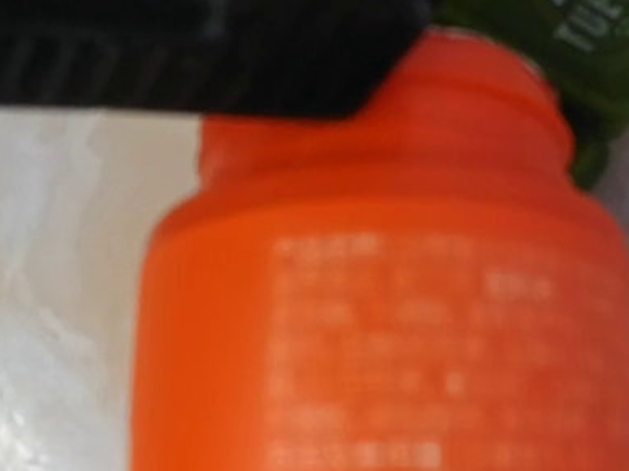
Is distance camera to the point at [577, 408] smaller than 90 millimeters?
yes
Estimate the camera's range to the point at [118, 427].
144 millimeters
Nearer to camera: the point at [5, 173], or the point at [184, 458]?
the point at [184, 458]
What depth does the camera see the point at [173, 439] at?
66 millimeters
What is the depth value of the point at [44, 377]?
148 millimeters
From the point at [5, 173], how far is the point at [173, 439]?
108 millimeters
